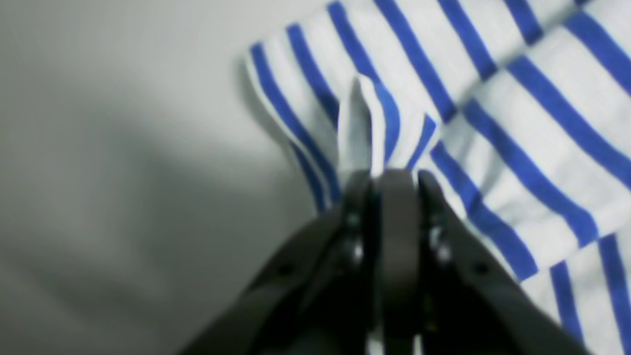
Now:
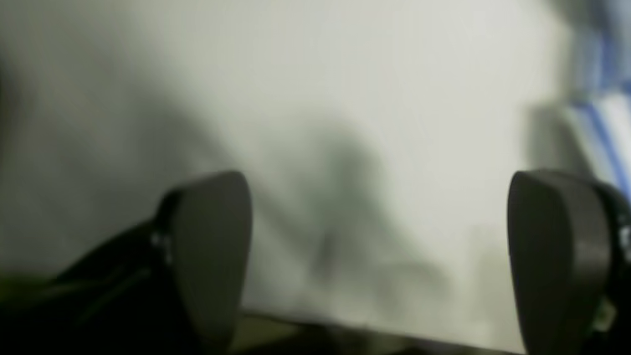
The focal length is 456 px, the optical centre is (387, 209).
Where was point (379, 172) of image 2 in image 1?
hidden
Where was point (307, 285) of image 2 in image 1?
out of view
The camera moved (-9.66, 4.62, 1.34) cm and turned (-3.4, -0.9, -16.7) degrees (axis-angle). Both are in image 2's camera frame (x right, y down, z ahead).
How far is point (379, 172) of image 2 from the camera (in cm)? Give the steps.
Match in image 1: hidden, so can't triangulate
Estimated depth ≈ 23.8 cm
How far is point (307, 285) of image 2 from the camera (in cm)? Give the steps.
Match in image 1: out of view, so can't triangulate
Estimated depth ≈ 27.2 cm
